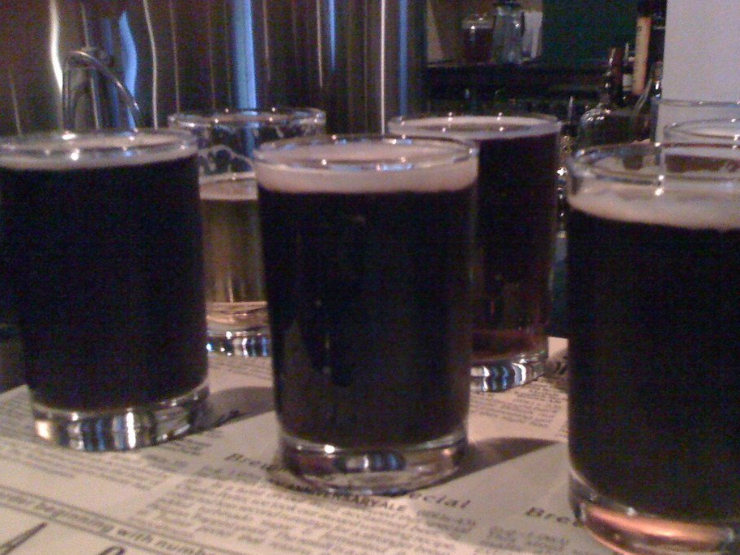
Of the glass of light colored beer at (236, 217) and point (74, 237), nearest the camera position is point (74, 237).
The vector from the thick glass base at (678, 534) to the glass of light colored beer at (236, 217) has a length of 23.2 cm.
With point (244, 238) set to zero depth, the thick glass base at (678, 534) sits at -17.0 cm.
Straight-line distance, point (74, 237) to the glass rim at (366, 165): 9.4 cm.
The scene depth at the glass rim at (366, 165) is 33.3 cm.
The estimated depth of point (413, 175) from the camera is 33.6 cm.
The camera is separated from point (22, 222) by 37.2 cm.
